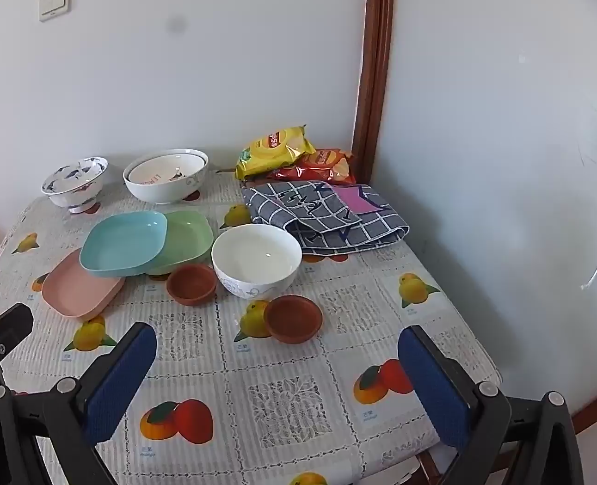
(1) Work out how far the white bowl @ x=256, y=260 is from the camera's viewpoint.
Solution: 16.5 inches
(2) If you stretched a string from pixel x=268, y=110 straight to the white bowl @ x=256, y=260, how long would it be?
Solution: 17.9 inches
(3) Let me know the depth of pixel x=469, y=131.
Solution: 18.1 inches
(4) What is the distance between pixel x=174, y=406 and pixel x=394, y=173, measured point to point?
Solution: 27.8 inches
